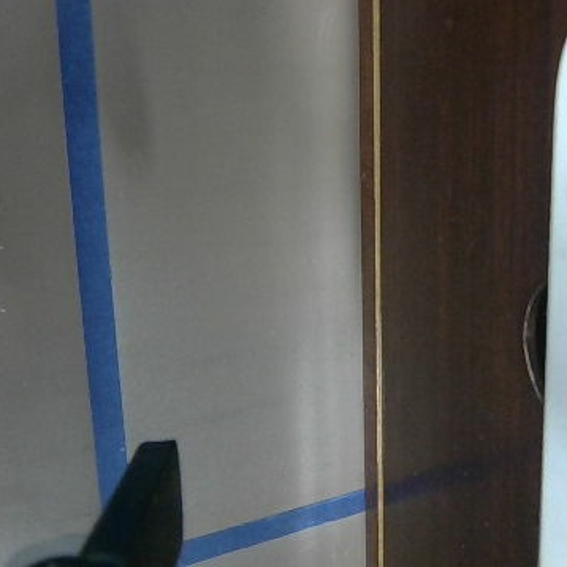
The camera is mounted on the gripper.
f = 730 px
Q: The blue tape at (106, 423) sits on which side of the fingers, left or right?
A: The blue tape at (106, 423) lies to the gripper's left.
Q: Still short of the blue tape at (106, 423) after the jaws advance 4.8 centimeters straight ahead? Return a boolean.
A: true
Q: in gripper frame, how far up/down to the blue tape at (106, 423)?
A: The gripper's vertical error to the blue tape at (106, 423), expressed in its own frame, is 3.1 centimeters down.
